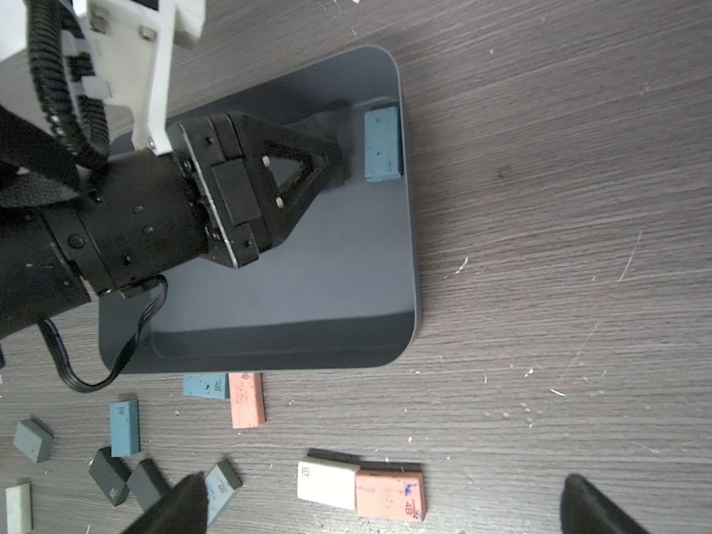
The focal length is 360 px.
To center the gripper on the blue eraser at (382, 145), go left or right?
left
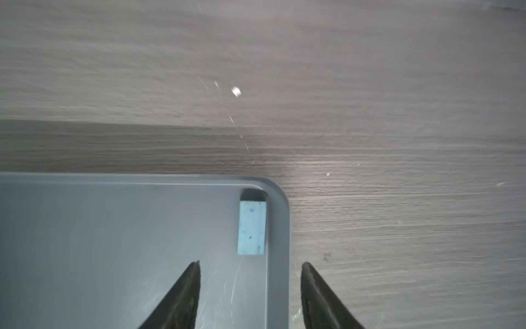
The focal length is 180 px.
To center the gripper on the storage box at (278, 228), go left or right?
right
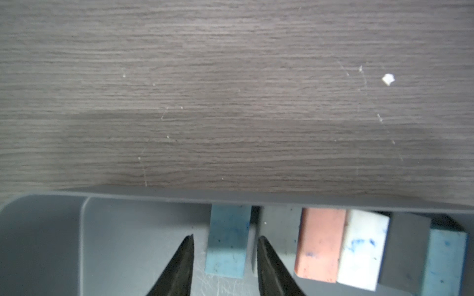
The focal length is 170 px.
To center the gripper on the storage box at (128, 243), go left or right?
left
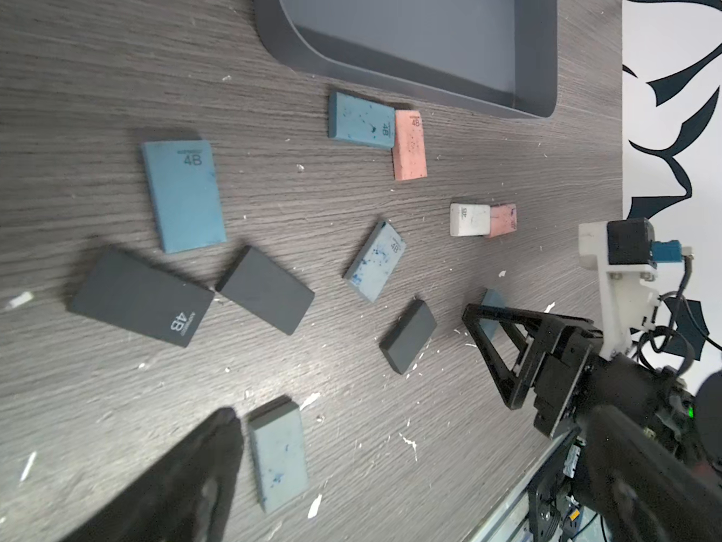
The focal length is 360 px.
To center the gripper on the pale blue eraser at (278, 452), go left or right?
left
